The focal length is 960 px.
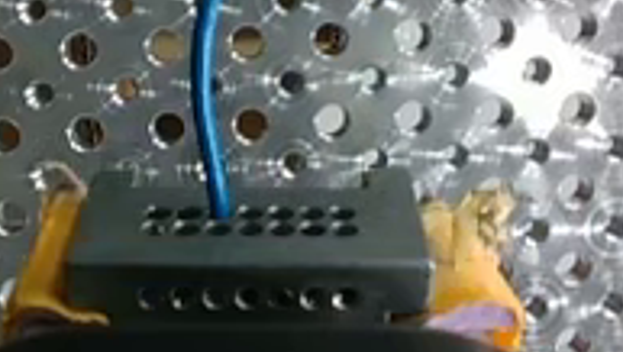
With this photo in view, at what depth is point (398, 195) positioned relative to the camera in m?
0.123

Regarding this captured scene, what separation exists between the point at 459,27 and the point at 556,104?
3.1 cm

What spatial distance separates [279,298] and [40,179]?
13.6cm

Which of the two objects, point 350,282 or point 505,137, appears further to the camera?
point 505,137

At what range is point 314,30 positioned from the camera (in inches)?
9.15

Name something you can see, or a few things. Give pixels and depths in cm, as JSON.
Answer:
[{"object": "black connector", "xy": [243, 247], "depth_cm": 11.2}]

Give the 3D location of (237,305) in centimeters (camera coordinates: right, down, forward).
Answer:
(-0.9, 1.5, 11.1)

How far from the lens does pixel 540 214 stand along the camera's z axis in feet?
0.810

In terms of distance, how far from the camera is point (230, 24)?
0.230 metres

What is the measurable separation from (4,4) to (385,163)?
3.91 inches

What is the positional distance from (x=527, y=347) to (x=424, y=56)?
3.13 inches

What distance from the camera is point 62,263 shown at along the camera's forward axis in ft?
0.368

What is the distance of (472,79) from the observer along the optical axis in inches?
9.41

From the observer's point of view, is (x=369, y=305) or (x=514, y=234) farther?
(x=514, y=234)

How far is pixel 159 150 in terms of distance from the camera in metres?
0.233

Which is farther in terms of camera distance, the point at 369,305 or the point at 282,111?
the point at 282,111

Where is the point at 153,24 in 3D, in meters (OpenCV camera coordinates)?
(-0.038, -0.036, 0.228)

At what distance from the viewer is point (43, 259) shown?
0.376 feet
